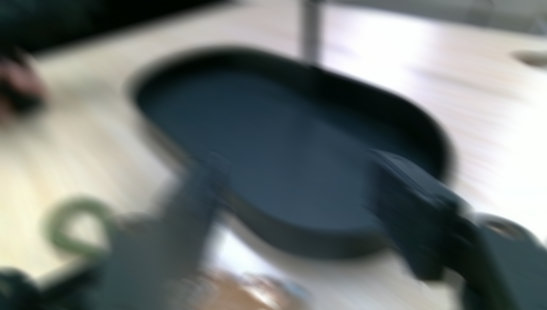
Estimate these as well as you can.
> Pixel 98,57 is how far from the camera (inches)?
about 16.2 inches
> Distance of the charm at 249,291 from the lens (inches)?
about 5.5 inches
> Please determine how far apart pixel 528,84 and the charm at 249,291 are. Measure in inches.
about 13.4 inches
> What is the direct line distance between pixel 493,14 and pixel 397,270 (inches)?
about 54.3 inches
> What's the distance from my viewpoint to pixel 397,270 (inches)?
about 5.9 inches
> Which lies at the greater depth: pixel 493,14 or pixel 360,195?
pixel 493,14
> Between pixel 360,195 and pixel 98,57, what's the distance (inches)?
about 16.7 inches
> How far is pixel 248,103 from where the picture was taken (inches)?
about 11.2 inches
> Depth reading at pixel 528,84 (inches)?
about 11.3 inches
